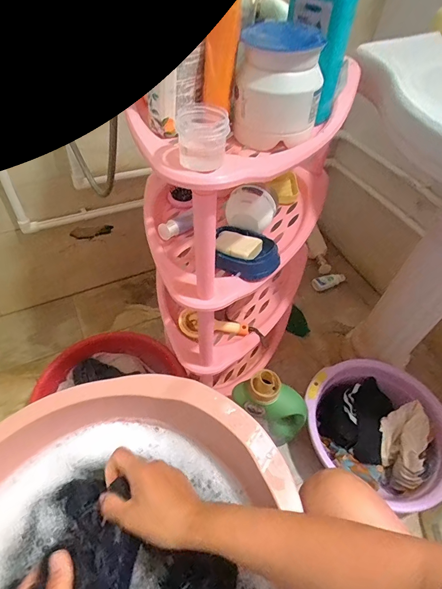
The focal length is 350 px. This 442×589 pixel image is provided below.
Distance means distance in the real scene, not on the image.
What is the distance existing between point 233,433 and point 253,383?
0.922ft

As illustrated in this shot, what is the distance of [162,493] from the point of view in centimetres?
38.9

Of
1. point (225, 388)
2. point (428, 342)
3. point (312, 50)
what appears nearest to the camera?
point (312, 50)

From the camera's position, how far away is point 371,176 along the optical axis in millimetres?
1044

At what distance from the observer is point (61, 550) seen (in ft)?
1.130

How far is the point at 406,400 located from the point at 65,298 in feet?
3.357

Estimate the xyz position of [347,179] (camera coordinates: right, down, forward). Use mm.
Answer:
(405, -370, 1136)

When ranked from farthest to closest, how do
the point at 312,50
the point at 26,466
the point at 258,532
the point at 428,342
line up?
the point at 428,342, the point at 26,466, the point at 312,50, the point at 258,532

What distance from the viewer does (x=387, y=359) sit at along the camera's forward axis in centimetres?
100.1

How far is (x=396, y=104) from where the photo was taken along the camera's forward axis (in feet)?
1.622

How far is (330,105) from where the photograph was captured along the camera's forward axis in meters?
0.517

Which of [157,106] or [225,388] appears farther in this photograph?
[225,388]

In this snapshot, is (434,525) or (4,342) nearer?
(434,525)

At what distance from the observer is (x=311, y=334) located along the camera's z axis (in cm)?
110.9

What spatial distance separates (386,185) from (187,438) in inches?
35.20

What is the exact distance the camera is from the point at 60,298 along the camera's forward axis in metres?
1.115

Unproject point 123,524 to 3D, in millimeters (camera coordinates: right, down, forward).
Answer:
(-103, 243, 374)

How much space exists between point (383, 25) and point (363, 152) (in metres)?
0.299

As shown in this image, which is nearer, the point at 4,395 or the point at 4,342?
the point at 4,395

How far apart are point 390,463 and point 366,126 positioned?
2.808 feet

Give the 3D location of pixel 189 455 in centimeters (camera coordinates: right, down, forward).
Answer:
(-4.5, 23.1, 50.5)

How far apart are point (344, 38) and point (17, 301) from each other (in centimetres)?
104.0

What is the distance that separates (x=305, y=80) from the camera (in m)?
0.406
